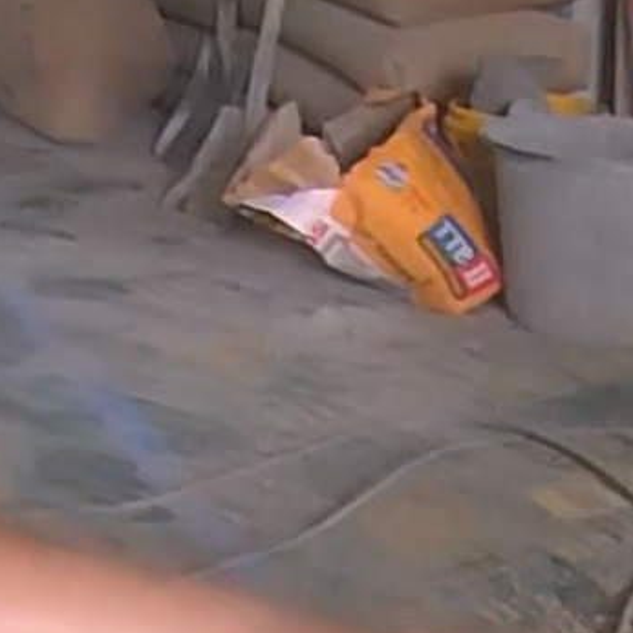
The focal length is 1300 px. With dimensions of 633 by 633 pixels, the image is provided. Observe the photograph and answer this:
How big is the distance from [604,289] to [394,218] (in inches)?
11.51

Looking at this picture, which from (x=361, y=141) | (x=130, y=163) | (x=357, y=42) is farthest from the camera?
(x=130, y=163)

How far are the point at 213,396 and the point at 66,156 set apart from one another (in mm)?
1074

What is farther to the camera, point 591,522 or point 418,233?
point 418,233

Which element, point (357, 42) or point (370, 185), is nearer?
point (370, 185)

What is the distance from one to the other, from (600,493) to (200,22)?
1.596 meters

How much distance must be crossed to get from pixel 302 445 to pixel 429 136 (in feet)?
1.890

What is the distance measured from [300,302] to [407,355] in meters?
0.246

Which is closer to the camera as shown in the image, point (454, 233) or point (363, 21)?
point (454, 233)

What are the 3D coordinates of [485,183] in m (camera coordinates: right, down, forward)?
(0.217, -0.170, 1.662)

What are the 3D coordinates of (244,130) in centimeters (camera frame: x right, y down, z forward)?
(-11.9, -30.7, 217.5)

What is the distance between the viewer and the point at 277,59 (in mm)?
2315

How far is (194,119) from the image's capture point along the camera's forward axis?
2543 millimetres

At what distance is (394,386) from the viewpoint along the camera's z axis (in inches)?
59.56

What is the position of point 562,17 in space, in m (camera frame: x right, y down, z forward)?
(0.402, -0.489, 2.119)

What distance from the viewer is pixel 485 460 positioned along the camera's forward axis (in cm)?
132.8

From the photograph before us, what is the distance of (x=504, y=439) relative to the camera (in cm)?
136.3

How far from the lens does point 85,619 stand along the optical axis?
1.101 feet

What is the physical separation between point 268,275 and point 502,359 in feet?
1.396

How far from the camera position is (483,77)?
204.1cm

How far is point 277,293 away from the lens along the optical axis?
5.937 ft

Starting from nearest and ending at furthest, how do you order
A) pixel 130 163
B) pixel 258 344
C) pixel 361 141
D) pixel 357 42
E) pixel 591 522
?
pixel 591 522 < pixel 258 344 < pixel 361 141 < pixel 357 42 < pixel 130 163

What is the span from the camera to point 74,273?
1836 mm
